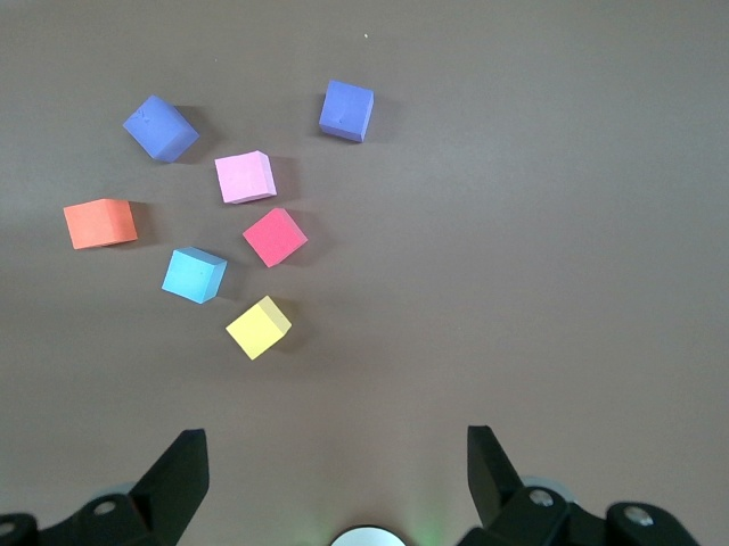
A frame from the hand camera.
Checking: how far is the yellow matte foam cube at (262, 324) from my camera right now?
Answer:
Approx. 62.3 centimeters.
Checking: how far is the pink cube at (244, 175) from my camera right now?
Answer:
Approx. 59.9 centimeters.
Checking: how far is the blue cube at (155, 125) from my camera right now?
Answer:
Approx. 59.2 centimeters.
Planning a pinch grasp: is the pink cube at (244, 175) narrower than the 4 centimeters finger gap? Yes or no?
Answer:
No.
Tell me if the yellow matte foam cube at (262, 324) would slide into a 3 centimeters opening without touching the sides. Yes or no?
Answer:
No.
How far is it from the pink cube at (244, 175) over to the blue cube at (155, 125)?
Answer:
Approx. 13.7 centimeters.
